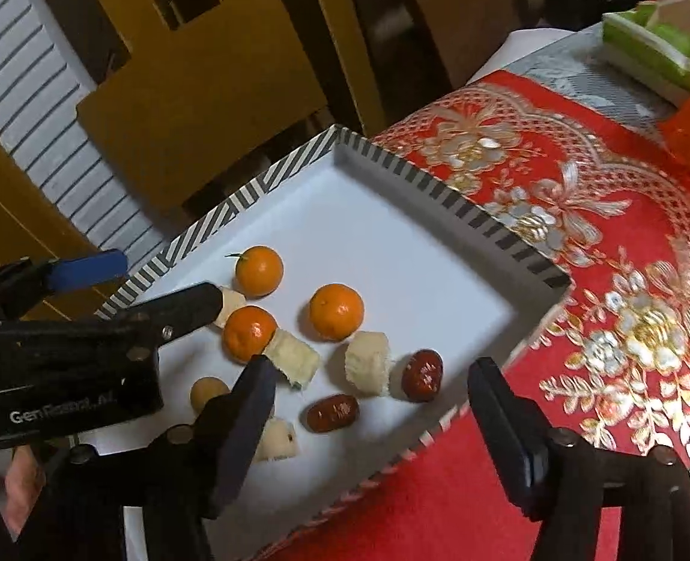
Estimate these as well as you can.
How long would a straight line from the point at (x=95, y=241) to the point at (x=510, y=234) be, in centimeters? ~72 cm
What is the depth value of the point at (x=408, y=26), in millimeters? ~667 mm
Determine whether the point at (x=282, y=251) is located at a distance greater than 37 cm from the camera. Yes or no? No
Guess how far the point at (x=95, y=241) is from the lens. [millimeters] ~601 mm
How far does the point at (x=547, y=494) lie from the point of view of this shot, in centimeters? ~6 cm
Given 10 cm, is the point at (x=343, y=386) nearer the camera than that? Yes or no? No
